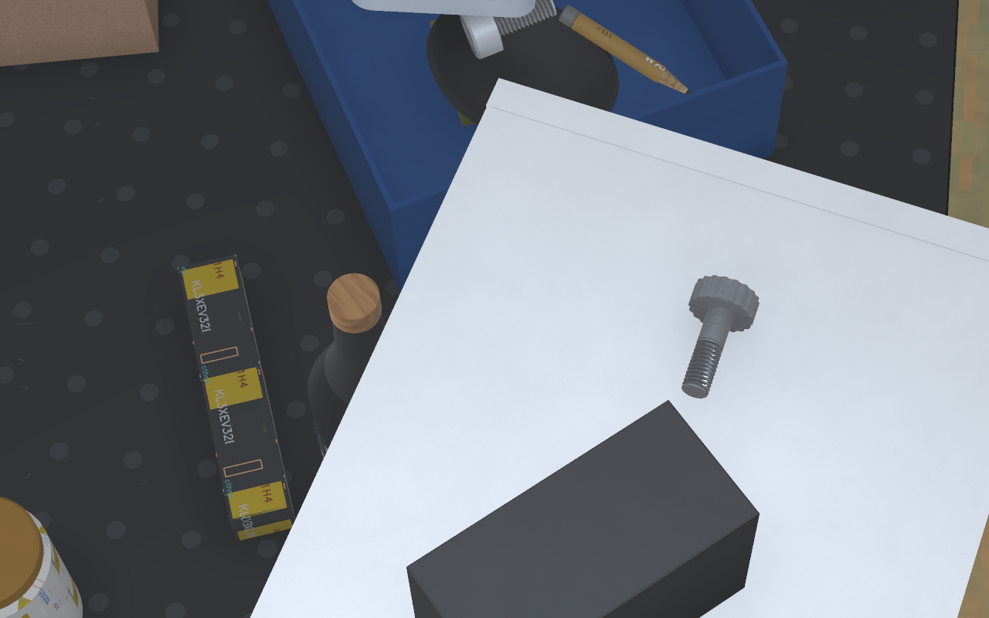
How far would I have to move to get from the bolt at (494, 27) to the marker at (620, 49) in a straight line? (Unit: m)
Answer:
0.10 m.
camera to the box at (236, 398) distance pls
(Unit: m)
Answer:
1.50 m.
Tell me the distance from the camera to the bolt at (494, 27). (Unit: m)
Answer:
1.57 m.
